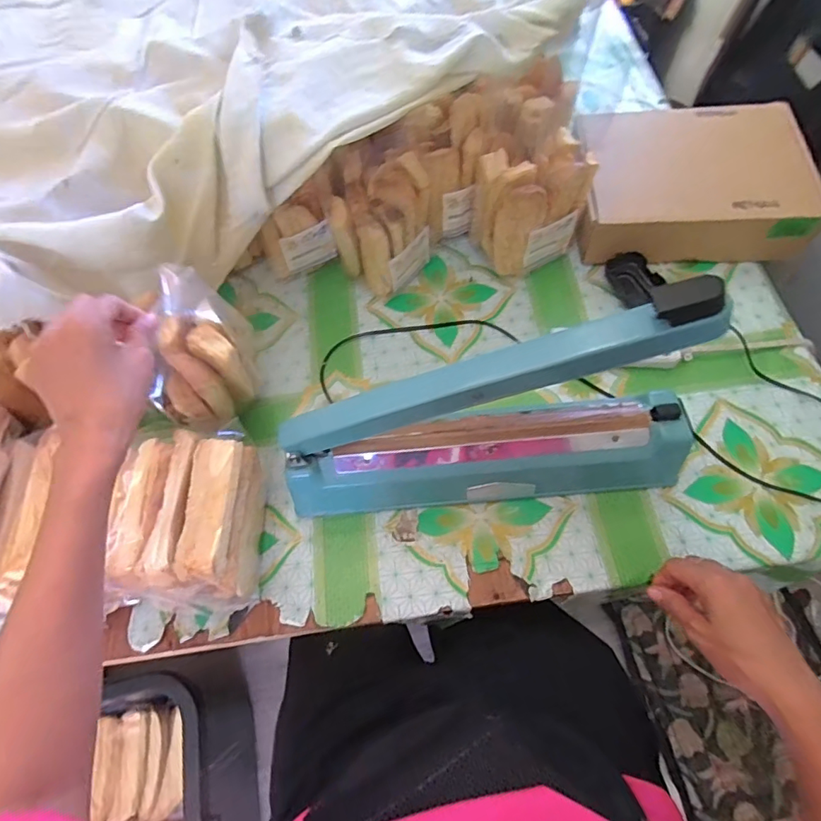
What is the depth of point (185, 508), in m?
0.43
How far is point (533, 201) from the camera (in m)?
0.57
